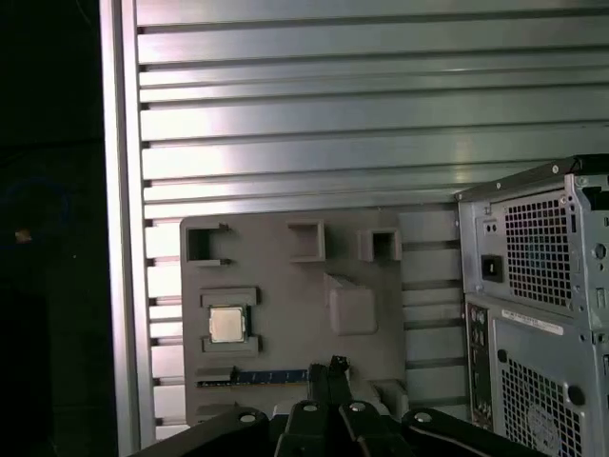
Depth of point 220,336 from the viewer? No need to be exact. About 360 mm from the camera.
Please determine whether point 261,106 is closer to the camera than point 90,192. yes
What depth would a depth sensor at the camera report for point 98,136? No need to be exact. Maybe 1247 mm.
Tell me how far into the scene point 281,27 sits, measured from the camera. No need to be exact. Its depth is about 391 mm.
Looking at this photo, what's the depth of point 79,286? No need to be exact. 1235 mm or so.
